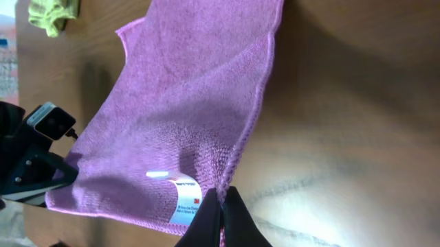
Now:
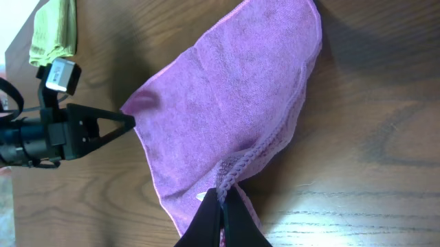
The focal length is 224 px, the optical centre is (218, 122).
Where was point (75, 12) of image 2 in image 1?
out of view
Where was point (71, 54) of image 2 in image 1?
[73, 16]
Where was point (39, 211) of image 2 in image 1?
hidden
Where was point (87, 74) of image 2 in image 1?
[88, 42]
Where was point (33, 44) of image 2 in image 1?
[33, 0]
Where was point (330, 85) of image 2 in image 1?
[399, 108]
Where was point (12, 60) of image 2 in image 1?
[20, 15]
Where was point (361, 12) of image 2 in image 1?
out of view
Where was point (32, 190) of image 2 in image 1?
hidden
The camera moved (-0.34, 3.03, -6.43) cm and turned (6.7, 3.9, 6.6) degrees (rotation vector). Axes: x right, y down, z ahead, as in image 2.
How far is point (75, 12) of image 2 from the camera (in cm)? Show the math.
In image 1: out of view, so can't triangulate
Depth ≈ 50.2 cm
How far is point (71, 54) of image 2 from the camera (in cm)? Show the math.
In image 1: (73, 16)
Lens distortion: small
Without the rotation = (73, 16) rotated by (-6.7, -3.9, -6.6) degrees = (47, 60)
Parallax in x = 47 - 71 = -24 px
Pixels from centre = 47 - 218 = -171 px
Depth = (focal length * move right - pixels from centre * move ahead) / parallax = (224 * (-0.34) - (-171) * (-6.43)) / (-24) = (-76.16 - 1099.53) / (-24) = -1175.69 / (-24) = 49.0 cm
